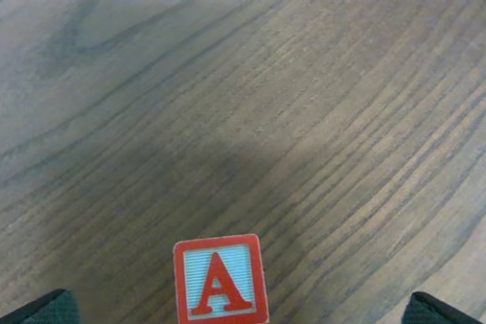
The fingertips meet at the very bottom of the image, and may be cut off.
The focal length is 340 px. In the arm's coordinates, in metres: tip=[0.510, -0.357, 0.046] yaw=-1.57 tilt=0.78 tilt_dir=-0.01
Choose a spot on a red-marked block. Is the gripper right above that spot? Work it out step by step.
Red-marked block: pixel (220, 281)
Going straight down, the gripper lands at: (233, 307)
Error right in the image ≈ -0.004 m
Error up in the image ≈ 0.009 m
Image right, in the arm's axes = (cos(yaw), sin(yaw)) = (cos(-1.57), sin(-1.57)) = (0.001, -1.000)
Image up, in the arm's axes = (-sin(yaw), cos(yaw)) = (1.000, 0.001)
Move = error right × image right + error up × image up = -0.004 × (0.001, -1.000) + 0.009 × (1.000, 0.001) = (0.009, 0.004) m
Target = tip + move = (0.510, -0.357) + (0.009, 0.004) = (0.519, -0.353) m
Distance to move = √(0.009² + 0.004²) = 0.010 m
Lined up (within 0.02 m)? 0.010 < 0.02, so yes
